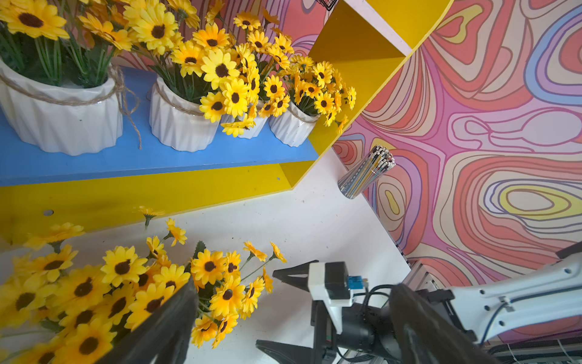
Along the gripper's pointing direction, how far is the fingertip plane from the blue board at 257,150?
31.1 cm

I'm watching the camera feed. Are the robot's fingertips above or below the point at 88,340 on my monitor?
above

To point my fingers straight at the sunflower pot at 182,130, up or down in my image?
up

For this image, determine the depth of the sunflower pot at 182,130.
27.4 cm

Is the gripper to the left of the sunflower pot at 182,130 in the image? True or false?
false

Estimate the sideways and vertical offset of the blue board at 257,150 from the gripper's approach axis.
left by 6.6 cm, down by 4.4 cm

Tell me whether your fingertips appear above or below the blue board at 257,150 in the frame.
below

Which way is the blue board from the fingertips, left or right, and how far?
left by 6.6 cm

